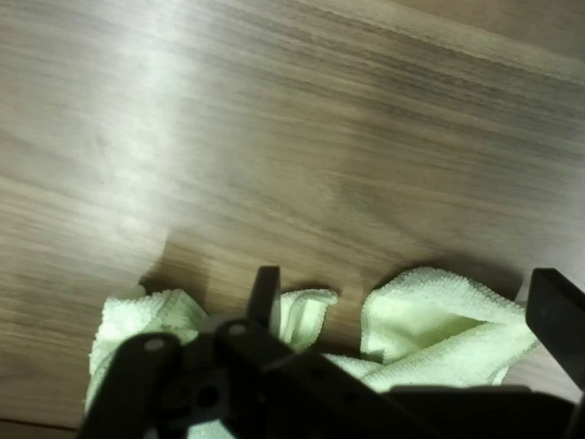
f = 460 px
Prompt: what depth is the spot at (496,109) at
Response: Approximately 24.6 cm.

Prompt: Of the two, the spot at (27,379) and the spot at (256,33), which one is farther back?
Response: The spot at (27,379).

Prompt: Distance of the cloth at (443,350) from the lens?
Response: Approximately 26.5 cm.

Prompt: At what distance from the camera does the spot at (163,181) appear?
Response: Approximately 26.6 cm.

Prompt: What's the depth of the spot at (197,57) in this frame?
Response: Approximately 24.3 cm.

